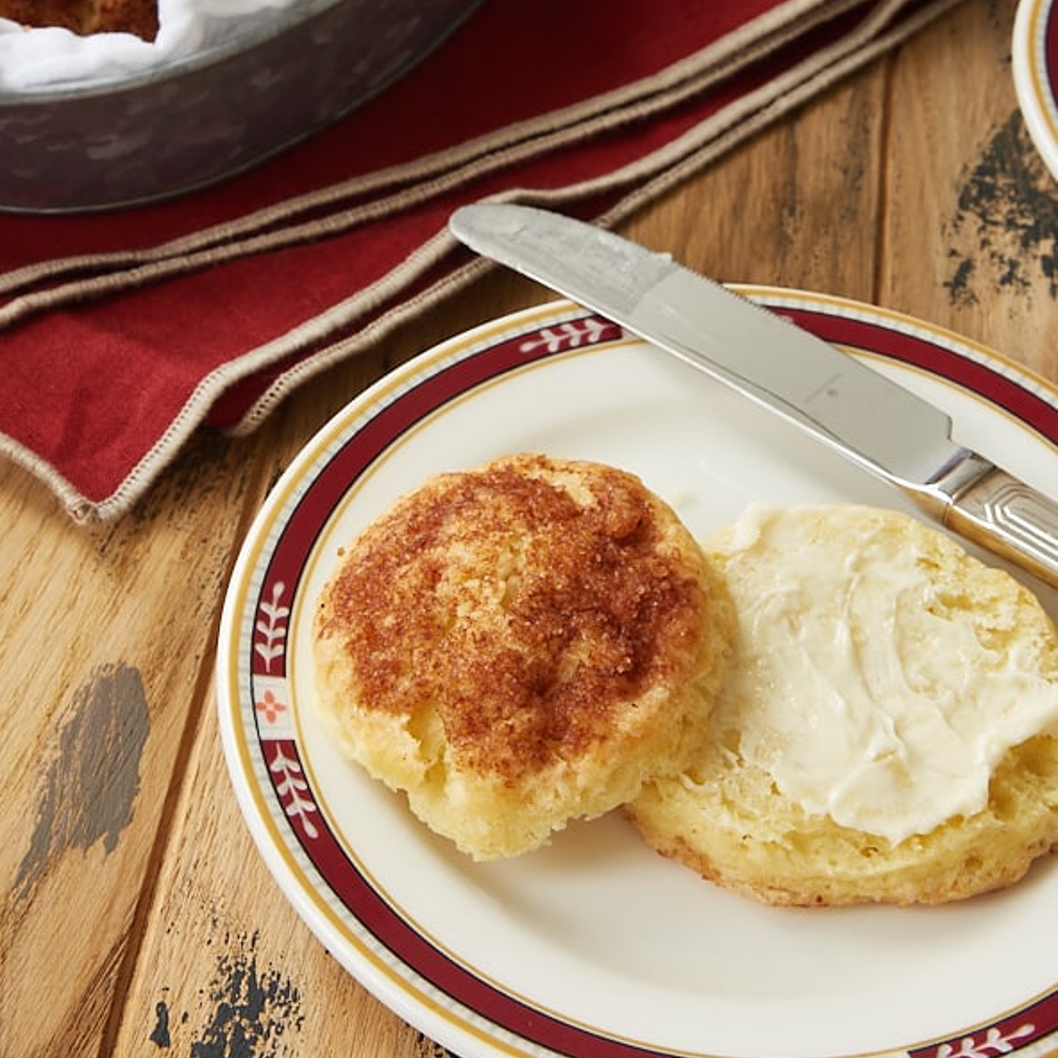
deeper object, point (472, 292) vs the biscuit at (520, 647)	point (472, 292)
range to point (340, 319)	581 mm
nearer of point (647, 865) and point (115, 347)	point (647, 865)
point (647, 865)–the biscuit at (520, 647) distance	43 mm
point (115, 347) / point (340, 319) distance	49 mm
